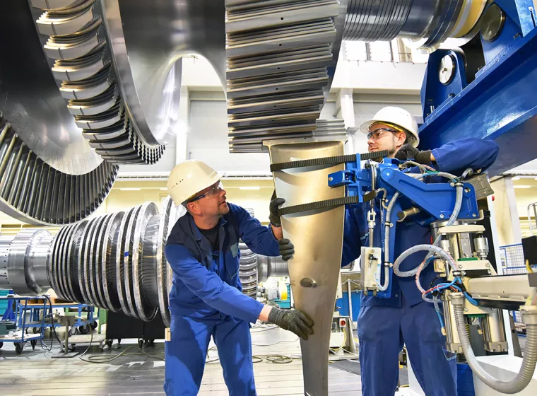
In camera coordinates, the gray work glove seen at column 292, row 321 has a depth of 2.259 meters.
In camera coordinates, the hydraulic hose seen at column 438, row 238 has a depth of 2.314 meters.
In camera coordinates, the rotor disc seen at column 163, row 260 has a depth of 4.742 meters.
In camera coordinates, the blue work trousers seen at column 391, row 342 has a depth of 2.557 meters.
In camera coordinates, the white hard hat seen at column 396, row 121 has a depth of 2.910 meters.
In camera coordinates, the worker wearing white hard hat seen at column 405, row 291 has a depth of 2.528 meters.
